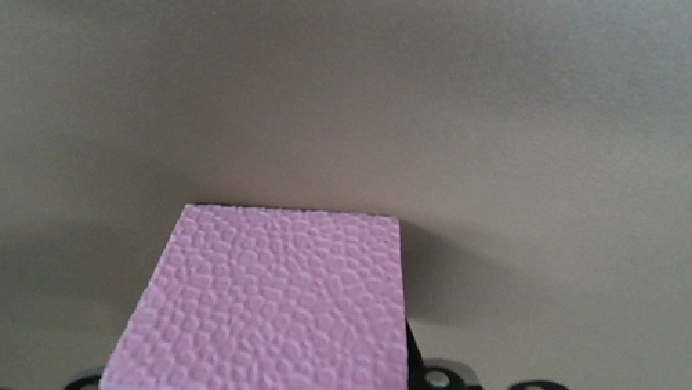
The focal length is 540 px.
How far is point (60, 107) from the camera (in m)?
0.139
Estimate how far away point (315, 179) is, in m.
0.140
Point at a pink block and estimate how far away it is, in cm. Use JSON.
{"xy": [268, 317], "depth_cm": 11.3}
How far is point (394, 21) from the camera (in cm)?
11.8
